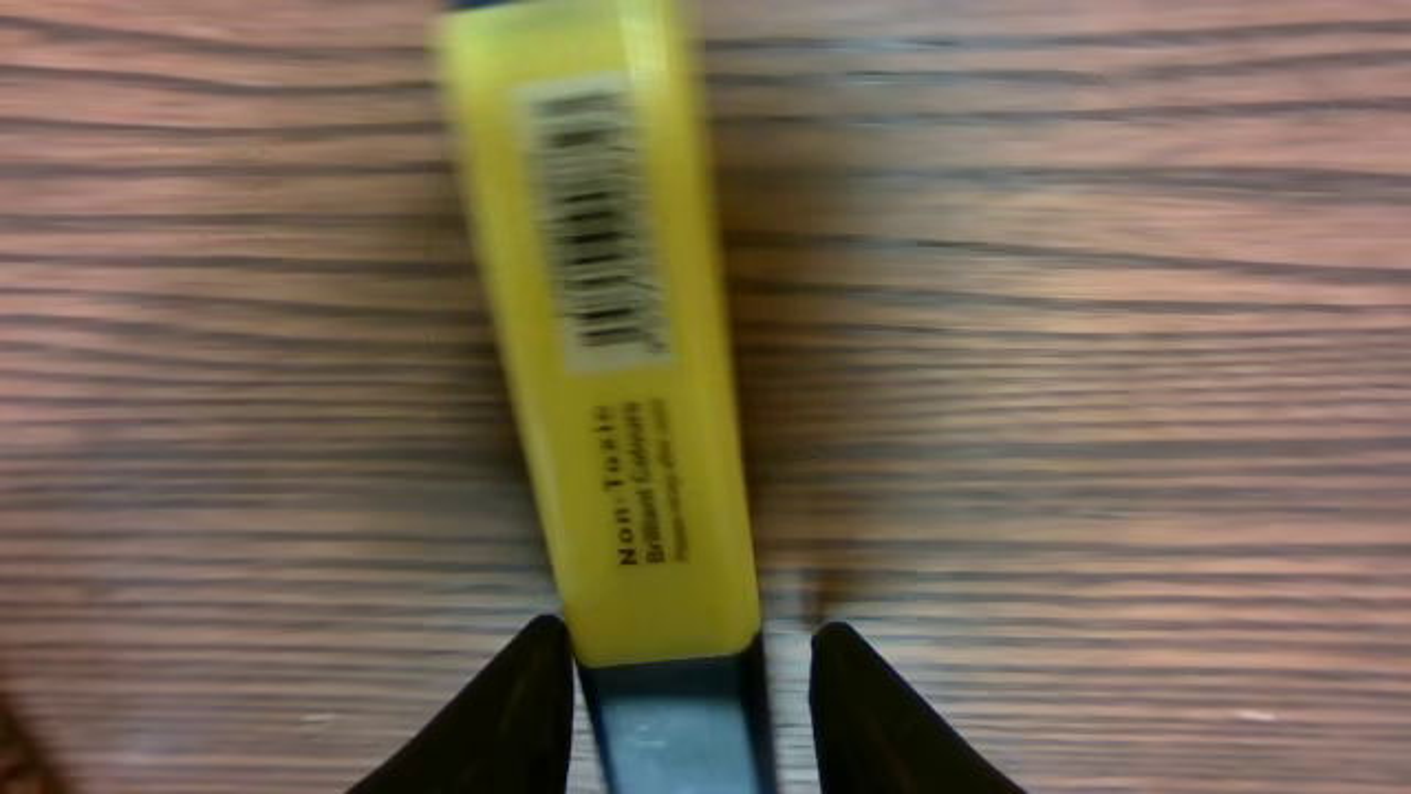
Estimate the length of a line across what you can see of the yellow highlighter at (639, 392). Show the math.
Actual size ~ 2.3 cm
Opposite edges: (517, 413), (730, 378)
Size in pixels = sqrt((730 - 517)**2 + (413 - 378)**2) = 216 px
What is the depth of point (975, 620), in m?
0.10
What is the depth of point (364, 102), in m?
0.09
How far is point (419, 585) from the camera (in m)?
0.11
